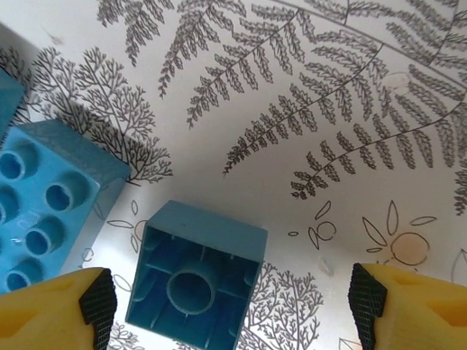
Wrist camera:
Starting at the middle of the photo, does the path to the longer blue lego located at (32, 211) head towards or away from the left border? towards
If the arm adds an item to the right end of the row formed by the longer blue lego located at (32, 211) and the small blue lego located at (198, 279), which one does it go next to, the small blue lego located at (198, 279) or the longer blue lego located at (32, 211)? the small blue lego
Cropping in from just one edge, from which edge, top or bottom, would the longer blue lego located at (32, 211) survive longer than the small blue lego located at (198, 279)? bottom
